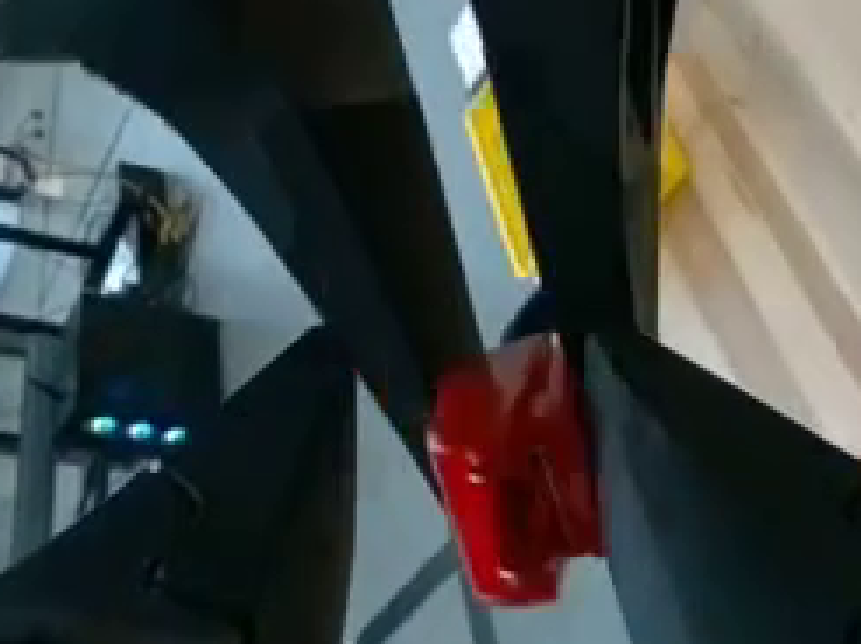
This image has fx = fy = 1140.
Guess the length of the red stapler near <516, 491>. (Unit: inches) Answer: I make the red stapler near <516, 491> about 1.0 in.
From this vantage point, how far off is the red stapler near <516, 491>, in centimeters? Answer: About 10.9 cm.
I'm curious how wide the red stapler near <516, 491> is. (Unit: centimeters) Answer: 1.5 cm
